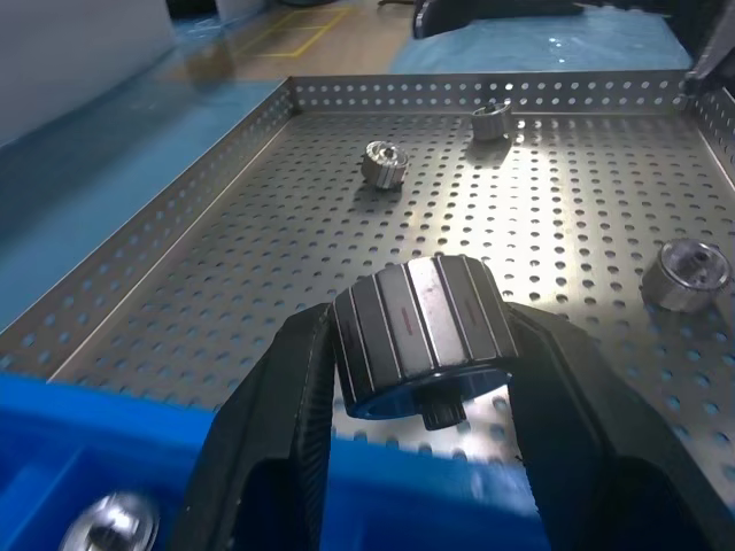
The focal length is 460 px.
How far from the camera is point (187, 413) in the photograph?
0.155 metres

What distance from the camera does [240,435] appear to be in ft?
0.216

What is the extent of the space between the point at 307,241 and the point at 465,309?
24.2cm

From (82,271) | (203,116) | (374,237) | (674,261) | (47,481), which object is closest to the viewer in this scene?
(47,481)

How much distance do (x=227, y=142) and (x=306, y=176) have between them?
7.5cm

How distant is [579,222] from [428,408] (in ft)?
0.829

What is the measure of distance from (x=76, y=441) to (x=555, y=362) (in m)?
0.174

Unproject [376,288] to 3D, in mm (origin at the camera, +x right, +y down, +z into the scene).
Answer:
(2, 1, 93)

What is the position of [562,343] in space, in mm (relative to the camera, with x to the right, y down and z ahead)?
(34, 11, 78)

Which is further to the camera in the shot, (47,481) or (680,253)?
(680,253)

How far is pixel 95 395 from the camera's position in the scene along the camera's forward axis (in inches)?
6.53

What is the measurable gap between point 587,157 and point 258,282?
0.914 feet

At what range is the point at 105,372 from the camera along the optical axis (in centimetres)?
25.1

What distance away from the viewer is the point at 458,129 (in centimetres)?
42.3

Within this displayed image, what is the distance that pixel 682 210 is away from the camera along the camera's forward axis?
298 millimetres

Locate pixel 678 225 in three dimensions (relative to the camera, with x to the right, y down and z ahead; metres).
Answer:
(0.202, -0.038, 0.287)

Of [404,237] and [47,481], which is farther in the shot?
[404,237]

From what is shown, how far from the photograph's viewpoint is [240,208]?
0.362 meters

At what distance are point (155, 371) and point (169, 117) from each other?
395 millimetres

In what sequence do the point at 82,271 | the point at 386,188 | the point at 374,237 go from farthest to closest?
1. the point at 386,188
2. the point at 374,237
3. the point at 82,271

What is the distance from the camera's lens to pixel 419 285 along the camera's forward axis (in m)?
0.090

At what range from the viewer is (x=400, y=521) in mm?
137
